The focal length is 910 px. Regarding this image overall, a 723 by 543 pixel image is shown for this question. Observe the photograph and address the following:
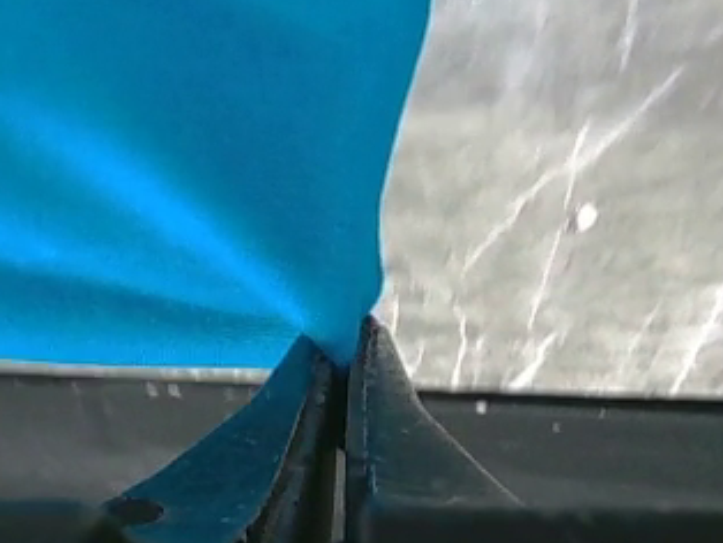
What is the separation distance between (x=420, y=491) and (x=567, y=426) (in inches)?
9.75

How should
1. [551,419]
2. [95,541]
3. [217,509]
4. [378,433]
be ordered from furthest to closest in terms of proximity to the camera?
[551,419] > [378,433] > [217,509] > [95,541]

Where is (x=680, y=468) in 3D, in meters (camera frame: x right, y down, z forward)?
(0.110, 0.068, 0.312)

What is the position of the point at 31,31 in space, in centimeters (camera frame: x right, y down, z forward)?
(-8.5, -6.2, 23.2)

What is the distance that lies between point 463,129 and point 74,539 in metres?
0.233

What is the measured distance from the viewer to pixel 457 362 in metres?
0.317

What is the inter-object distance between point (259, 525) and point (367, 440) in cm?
2.5

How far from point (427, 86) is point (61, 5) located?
0.099 metres

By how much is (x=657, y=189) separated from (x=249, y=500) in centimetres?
19.8

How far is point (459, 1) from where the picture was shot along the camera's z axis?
23.3 cm

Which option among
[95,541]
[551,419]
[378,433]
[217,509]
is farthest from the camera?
[551,419]

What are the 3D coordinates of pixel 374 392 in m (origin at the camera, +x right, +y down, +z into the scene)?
(0.002, 0.015, 0.112)

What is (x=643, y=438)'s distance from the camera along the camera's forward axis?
30.9cm

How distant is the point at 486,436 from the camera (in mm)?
333

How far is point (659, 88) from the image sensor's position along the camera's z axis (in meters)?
0.231

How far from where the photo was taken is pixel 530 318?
0.963ft

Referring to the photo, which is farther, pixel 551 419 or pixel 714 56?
pixel 551 419

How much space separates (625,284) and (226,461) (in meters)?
0.206

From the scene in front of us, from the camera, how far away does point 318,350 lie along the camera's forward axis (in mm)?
133

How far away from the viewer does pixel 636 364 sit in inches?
11.48

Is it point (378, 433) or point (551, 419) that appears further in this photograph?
point (551, 419)

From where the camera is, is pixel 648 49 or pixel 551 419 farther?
pixel 551 419

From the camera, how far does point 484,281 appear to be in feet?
0.953
